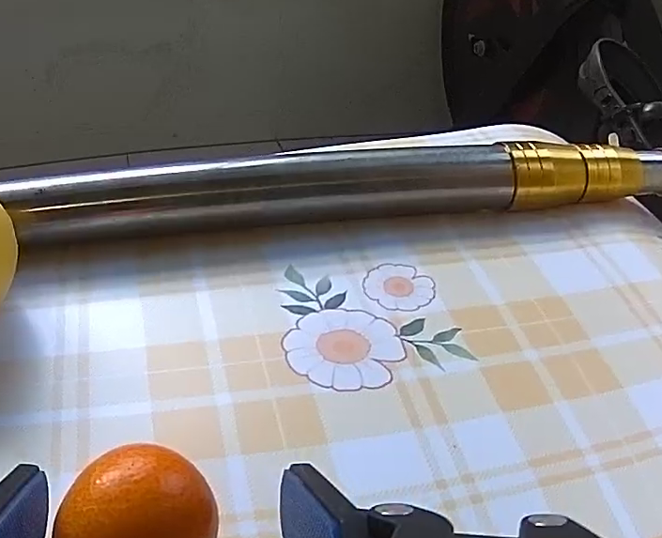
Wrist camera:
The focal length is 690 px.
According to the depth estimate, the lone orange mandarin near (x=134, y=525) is 13 centimeters from the camera.
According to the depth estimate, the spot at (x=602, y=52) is 59 centimeters from the camera.
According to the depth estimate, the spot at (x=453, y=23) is 116 centimeters from the camera.
